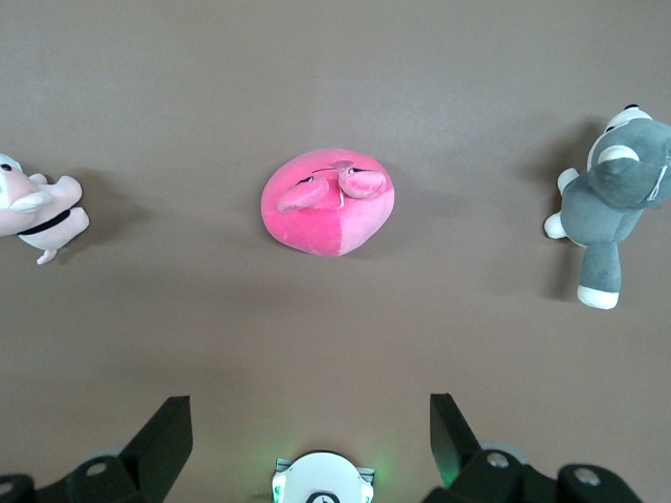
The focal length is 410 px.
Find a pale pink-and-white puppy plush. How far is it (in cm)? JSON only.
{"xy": [37, 215], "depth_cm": 57.4}
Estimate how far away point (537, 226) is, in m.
0.656
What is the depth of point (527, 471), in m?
0.101
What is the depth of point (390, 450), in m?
0.743
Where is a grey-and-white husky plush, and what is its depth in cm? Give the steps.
Location: (613, 200)
Edges: (558, 178), (638, 218)
Size in pixels = sqrt((638 - 558)**2 + (218 - 178)**2) = 89 px
Actual size ~ 12.3 cm
Distance from the camera = focal length * actual size / size in pixels = 410 * 12.3 / 89 = 56.7 cm
